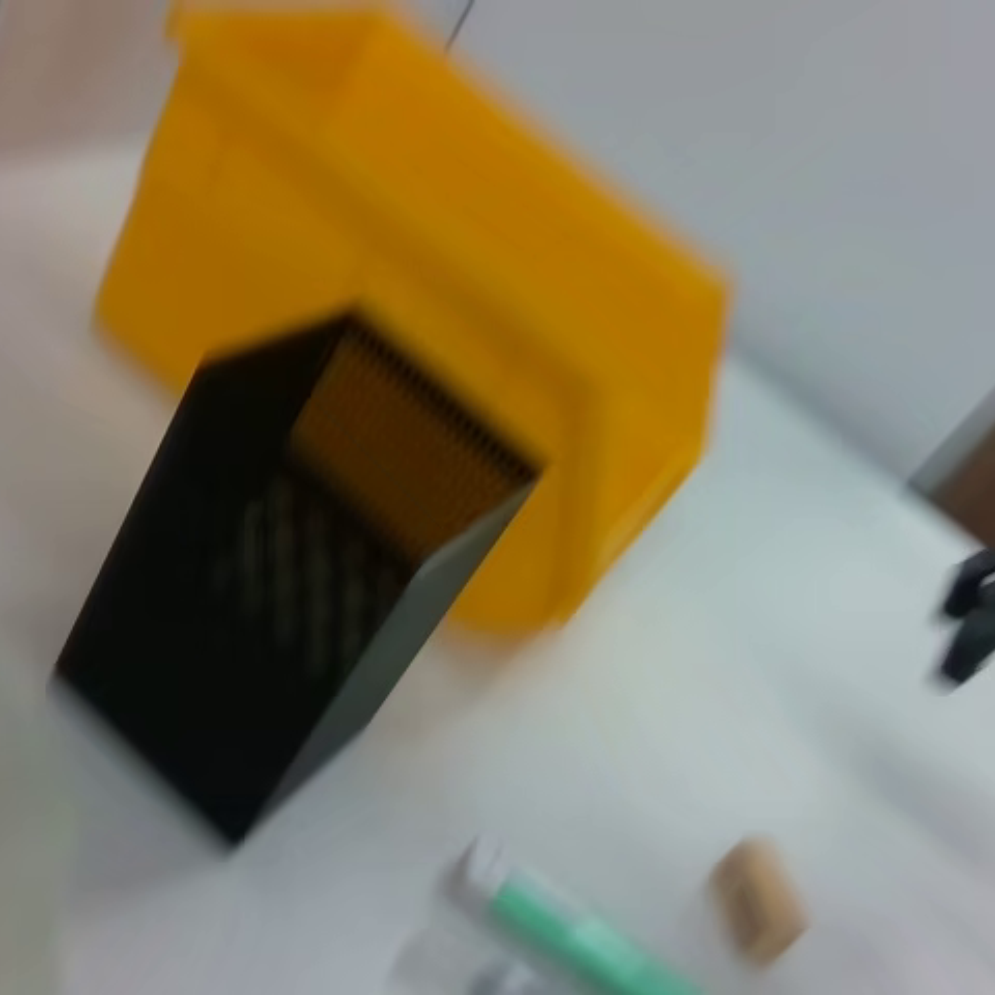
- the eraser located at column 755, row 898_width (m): 0.027
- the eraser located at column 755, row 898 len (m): 0.040
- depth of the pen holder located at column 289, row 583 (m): 0.313
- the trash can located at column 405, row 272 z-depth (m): 0.422
